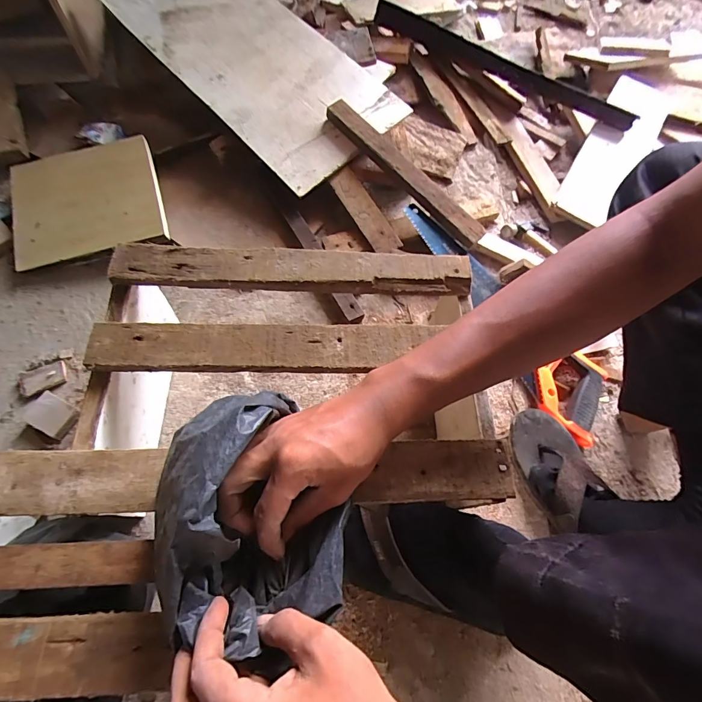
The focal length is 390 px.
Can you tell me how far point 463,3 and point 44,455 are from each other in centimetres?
126.8

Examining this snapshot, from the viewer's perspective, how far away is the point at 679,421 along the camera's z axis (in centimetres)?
40.1

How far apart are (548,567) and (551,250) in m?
0.598

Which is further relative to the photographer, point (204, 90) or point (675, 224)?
point (204, 90)

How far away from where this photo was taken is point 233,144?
0.634 meters

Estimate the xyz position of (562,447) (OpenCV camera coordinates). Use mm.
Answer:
(285, 130, 520)

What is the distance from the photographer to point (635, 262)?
0.265 m

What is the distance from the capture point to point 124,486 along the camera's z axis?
0.316m

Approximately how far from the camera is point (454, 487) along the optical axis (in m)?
0.328

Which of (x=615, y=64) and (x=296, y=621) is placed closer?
(x=296, y=621)

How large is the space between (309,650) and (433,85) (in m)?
0.936

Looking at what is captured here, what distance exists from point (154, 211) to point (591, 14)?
1.287 m

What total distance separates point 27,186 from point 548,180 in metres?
0.916

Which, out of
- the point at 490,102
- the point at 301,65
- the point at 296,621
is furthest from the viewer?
the point at 490,102

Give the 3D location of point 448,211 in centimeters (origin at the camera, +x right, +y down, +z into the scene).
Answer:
(15.5, -22.2, 61.1)

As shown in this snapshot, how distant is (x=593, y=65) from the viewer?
0.864m

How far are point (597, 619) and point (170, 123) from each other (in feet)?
2.849

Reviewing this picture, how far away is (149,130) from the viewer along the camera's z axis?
71.3 cm

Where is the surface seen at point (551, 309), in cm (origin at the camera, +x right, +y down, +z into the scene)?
(14.7, -3.0, 28.2)

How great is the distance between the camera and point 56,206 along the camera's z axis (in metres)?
0.604

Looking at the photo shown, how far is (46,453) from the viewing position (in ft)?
1.054

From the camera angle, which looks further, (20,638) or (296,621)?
(20,638)

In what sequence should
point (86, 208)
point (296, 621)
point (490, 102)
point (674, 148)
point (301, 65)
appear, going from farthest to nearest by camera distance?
point (490, 102), point (301, 65), point (86, 208), point (674, 148), point (296, 621)
